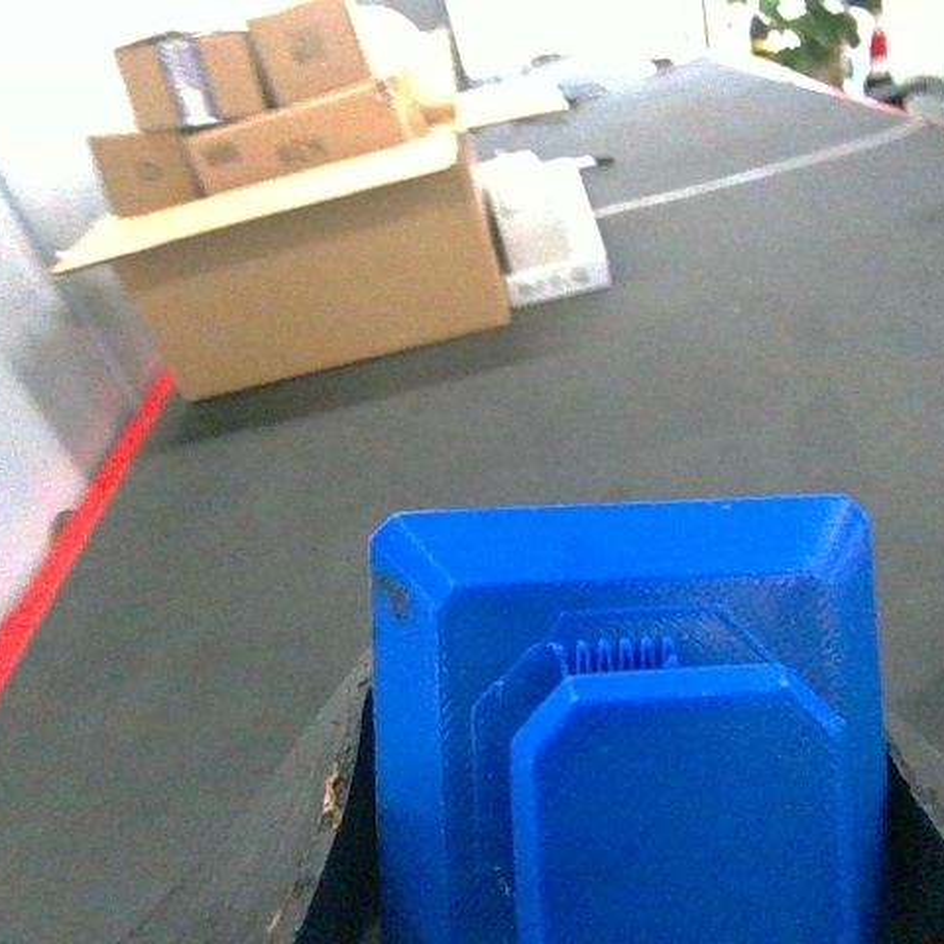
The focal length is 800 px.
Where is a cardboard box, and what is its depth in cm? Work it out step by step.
Position in the image: (187, 79)
Edges: (129, 94), (253, 63)
Apparent size = sqrt((253 - 129)^2 + (94 - 63)^2) = 128 px
Real size: about 15.0 cm
Distance = focal length * real size / apparent size = 800 * 15.0 / 128 = 93.8 cm
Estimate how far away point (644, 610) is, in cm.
7.0
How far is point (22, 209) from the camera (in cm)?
100.5
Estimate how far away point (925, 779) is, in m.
0.074
